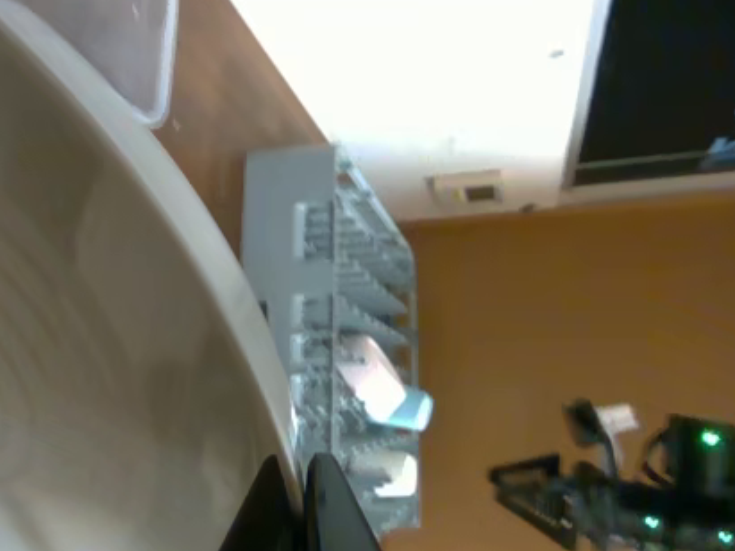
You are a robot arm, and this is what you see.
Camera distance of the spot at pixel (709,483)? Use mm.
approx. 555 millimeters
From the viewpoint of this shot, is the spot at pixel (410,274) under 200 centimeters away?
yep
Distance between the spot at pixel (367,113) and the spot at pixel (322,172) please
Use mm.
approx. 291 millimeters
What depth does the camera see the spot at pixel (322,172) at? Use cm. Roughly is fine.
approx. 59 centimeters
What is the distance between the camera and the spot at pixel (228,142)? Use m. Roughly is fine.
approx. 0.57 meters
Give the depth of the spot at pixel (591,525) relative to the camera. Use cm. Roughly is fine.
approx. 53 centimeters
